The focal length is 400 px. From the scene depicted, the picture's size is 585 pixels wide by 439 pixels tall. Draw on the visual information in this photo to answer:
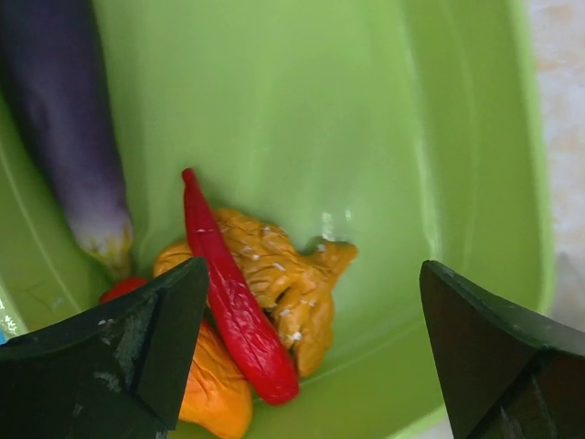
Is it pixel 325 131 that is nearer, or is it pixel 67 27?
pixel 67 27

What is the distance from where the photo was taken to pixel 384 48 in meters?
0.267

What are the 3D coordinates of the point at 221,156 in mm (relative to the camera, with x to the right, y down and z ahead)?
(-44, -39, 251)

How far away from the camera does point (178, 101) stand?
0.240 m

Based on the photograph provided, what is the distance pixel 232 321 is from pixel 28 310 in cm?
9.5

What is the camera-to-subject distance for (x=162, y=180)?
0.800 ft

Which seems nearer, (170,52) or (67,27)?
(67,27)

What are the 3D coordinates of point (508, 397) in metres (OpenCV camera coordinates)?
(0.045, 0.037, 0.080)

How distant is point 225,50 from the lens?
242 millimetres

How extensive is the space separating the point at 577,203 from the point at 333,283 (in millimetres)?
243

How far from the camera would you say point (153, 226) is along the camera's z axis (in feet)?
0.807

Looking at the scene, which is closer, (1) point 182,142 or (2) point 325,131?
(1) point 182,142

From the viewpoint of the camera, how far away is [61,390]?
6.7 centimetres

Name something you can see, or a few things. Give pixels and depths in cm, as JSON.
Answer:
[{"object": "red chilli", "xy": [232, 293], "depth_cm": 22.1}, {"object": "lime-green tray", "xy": [328, 91], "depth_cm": 26.2}, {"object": "purple eggplant", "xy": [54, 101], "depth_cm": 19.0}]

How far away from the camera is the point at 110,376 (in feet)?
0.270

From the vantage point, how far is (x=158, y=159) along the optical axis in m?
0.242

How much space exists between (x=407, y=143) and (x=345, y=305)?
12.6cm

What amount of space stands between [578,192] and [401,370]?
230mm
